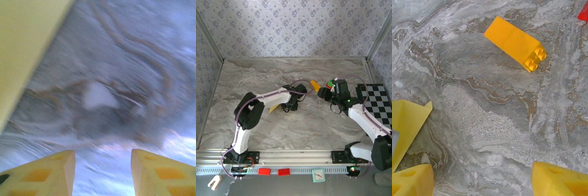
> Which is further off, the paper plane seen at [405, 125] or the orange-yellow block seen at [516, 43]? Reply in plain English.
As for the paper plane seen at [405, 125] and the orange-yellow block seen at [516, 43], the farther away is the paper plane.
> Tell me the distance between the camera and pixel [404, 188]. (in inches) Reply in plain English.
From where the picture was taken, pixel [404, 188] is about 2.6 inches away.
> How much distance separates the camera from pixel [446, 132] (inches)? Reply in plain English.
Pixel [446, 132] appears at a camera distance of 11.8 inches.
> Camera distance of pixel [525, 125] (inches)? Reply in plain English.
Pixel [525, 125] sits 9.3 inches from the camera.
